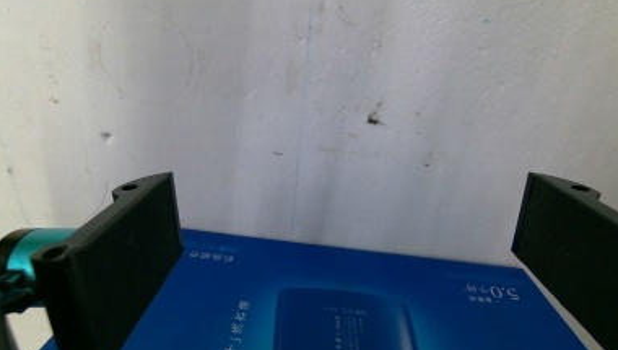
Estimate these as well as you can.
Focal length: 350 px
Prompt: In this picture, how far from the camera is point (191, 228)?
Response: 228 millimetres, roughly.

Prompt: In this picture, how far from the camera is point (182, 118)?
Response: 201 millimetres, roughly.

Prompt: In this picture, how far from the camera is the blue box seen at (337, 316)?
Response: 171 millimetres, roughly.

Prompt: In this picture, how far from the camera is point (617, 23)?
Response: 175 millimetres, roughly.

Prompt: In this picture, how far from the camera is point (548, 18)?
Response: 176 millimetres, roughly.

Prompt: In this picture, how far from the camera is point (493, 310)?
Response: 190 millimetres, roughly.

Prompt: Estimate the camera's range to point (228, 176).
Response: Looks like 214 millimetres.

